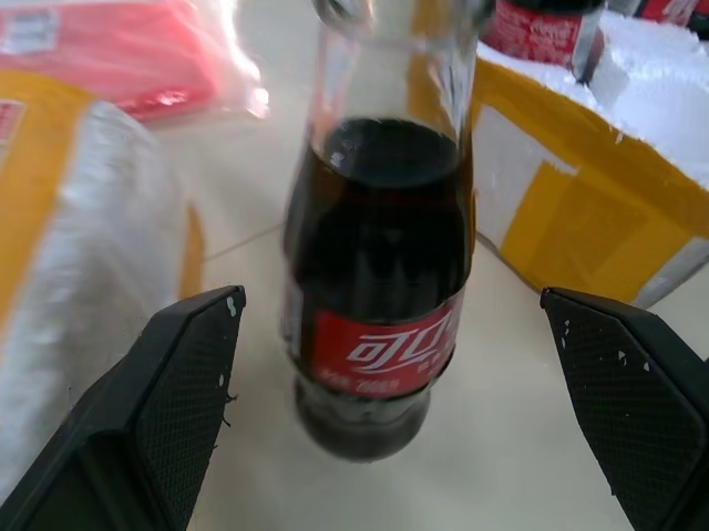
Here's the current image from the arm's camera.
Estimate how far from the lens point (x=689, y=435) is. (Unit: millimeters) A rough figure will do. 59 mm.
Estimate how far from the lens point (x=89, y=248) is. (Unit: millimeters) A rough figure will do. 128 mm.
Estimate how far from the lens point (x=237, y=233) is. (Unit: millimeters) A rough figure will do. 239 mm.
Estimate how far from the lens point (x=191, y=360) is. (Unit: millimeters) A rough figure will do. 72 mm.
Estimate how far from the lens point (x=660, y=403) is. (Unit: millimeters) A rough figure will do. 63 mm.
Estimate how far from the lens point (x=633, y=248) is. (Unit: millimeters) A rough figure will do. 175 mm.
